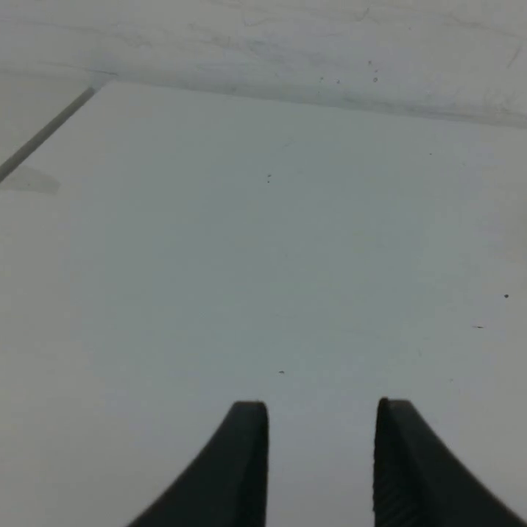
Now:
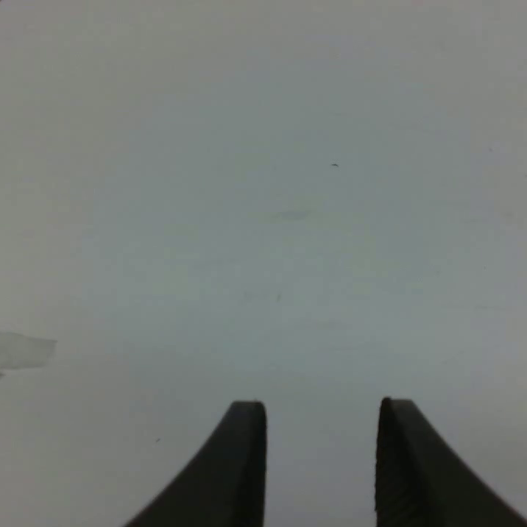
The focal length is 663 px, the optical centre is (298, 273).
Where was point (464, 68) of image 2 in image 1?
[398, 266]
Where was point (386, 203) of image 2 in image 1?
[325, 411]
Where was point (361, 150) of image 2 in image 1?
[305, 354]
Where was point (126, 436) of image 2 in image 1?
out of view
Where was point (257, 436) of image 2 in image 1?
on the gripper
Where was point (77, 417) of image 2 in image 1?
out of view
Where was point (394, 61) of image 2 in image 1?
[336, 258]
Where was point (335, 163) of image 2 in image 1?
[280, 369]
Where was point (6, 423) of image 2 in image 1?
out of view
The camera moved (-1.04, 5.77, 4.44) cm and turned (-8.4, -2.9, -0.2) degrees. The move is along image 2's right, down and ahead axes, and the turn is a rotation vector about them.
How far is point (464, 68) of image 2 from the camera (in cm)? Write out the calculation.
Match in image 1: (398, 266)
Lens distortion: small
Corrected for the turn = (398, 266) rotated by (8.4, 2.9, 0.2) degrees = (434, 168)
Shift in y = 168 − 68 = 100 px
Pixels from centre = 168 − 273 = -105 px
Depth = (focal length × move down − pixels from centre × move ahead) / shift = (663 × 5.77 − (-105) × 4.44) / 100 = (3825.51 − (-466.2)) / 100 = 4291.71 / 100 = 42.9 cm
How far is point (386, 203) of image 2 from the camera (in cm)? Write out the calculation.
Match in image 1: (325, 411)
Lens distortion: small
Corrected for the turn = (325, 411) rotated by (8.4, 2.9, 0.2) degrees = (358, 312)
Shift in y = 312 − 203 = 109 px
Pixels from centre = 312 − 273 = 39 px
Depth = (focal length × move down − pixels from centre × move ahead) / shift = (663 × 5.77 − 39 × 4.44) / 109 = (3825.51 − 173.16) / 109 = 3652.35 / 109 = 33.5 cm
